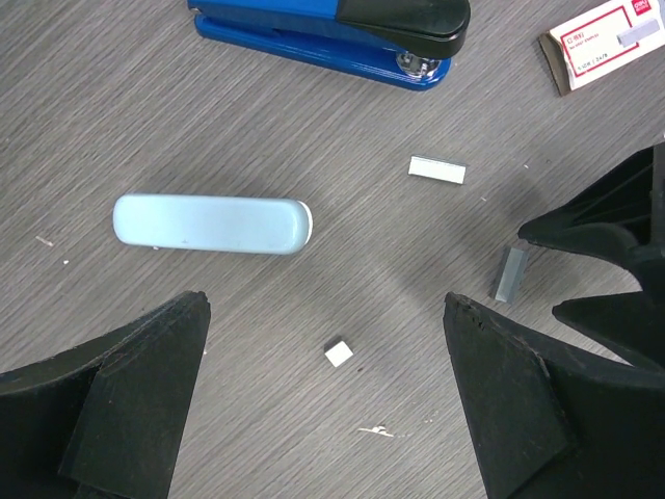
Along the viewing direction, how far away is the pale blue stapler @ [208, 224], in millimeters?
206 mm
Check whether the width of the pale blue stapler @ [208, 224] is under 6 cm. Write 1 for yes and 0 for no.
1
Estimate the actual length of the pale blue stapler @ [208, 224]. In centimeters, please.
10.6 cm
